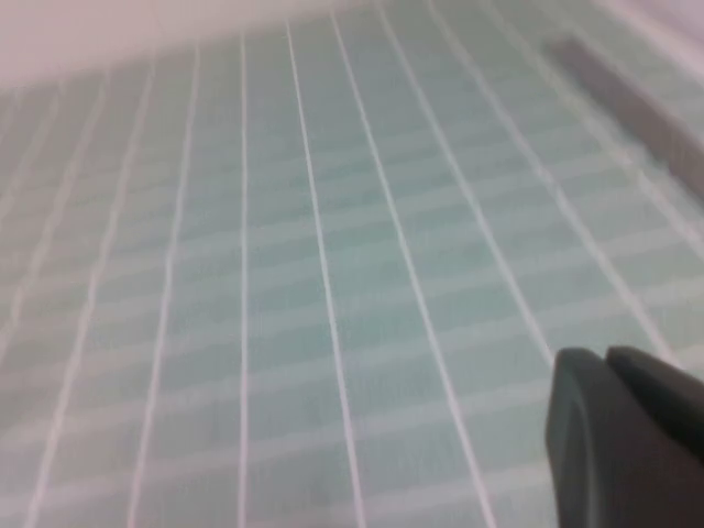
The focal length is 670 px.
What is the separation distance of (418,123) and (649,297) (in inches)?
8.88

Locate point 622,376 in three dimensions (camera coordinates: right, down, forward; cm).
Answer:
(4.0, 1.5, 9.9)

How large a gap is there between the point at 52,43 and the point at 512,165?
1.599ft

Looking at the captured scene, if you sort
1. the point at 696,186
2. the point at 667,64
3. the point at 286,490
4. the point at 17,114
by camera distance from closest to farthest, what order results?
the point at 286,490, the point at 696,186, the point at 667,64, the point at 17,114

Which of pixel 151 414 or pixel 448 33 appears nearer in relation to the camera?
pixel 151 414

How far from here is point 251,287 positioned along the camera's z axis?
39.9 cm

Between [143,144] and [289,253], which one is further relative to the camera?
[143,144]

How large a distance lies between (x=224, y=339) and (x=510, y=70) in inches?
12.52

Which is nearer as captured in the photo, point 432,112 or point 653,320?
point 653,320

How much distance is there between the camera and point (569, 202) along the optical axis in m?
0.40

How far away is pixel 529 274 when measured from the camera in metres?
0.37

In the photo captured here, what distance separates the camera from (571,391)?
97 mm

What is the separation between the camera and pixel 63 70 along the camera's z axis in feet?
2.24

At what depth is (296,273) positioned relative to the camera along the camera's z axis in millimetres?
401

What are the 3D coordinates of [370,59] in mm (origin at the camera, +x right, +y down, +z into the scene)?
(18, -194, 596)

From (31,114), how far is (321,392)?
472 millimetres

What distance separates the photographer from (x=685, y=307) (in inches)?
12.67

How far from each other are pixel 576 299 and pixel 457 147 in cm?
16.0

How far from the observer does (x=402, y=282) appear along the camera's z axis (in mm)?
380

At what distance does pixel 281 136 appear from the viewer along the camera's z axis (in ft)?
1.70

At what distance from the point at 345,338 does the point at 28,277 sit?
0.23 metres

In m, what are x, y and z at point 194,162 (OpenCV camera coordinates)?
(-0.119, -0.089, 0.513)

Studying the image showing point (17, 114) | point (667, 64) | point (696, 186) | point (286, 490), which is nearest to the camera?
point (286, 490)
